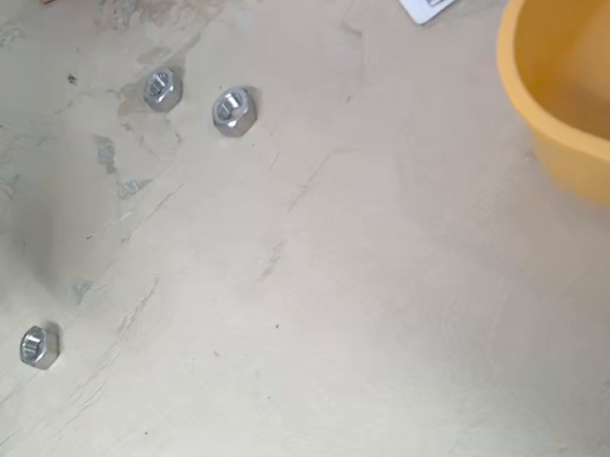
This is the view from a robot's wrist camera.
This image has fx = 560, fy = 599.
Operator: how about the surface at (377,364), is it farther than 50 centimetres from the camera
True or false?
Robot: False.
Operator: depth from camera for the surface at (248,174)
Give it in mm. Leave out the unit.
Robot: 346
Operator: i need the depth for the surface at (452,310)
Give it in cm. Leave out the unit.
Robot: 27.7
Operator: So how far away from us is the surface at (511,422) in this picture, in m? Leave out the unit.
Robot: 0.251
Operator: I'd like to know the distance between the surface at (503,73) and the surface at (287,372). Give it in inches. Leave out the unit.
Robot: 6.1
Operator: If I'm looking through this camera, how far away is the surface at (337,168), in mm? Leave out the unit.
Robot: 326
